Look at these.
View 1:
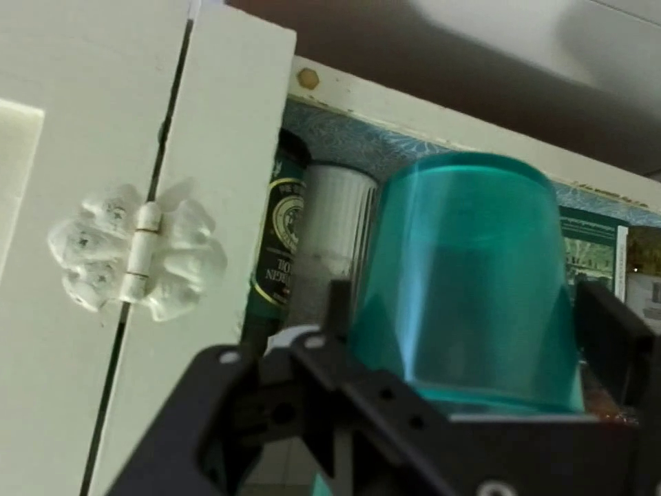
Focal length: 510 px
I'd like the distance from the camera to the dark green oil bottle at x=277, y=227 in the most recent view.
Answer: roughly 0.295 metres
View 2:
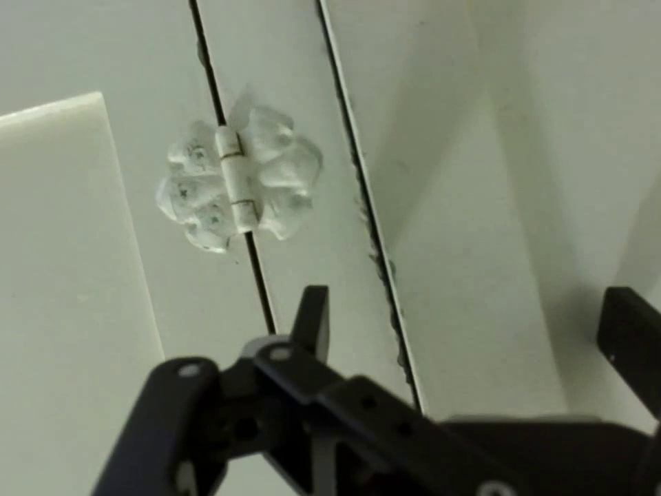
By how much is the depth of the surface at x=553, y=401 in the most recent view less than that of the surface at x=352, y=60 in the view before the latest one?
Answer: 0.227 metres
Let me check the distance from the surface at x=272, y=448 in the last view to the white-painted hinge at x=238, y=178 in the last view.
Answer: roughly 0.105 metres
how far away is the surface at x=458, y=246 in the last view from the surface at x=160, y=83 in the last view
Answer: roughly 0.130 metres
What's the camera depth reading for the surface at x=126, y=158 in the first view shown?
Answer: roughly 0.211 metres
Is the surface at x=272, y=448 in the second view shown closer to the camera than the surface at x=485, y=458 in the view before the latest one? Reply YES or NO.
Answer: NO
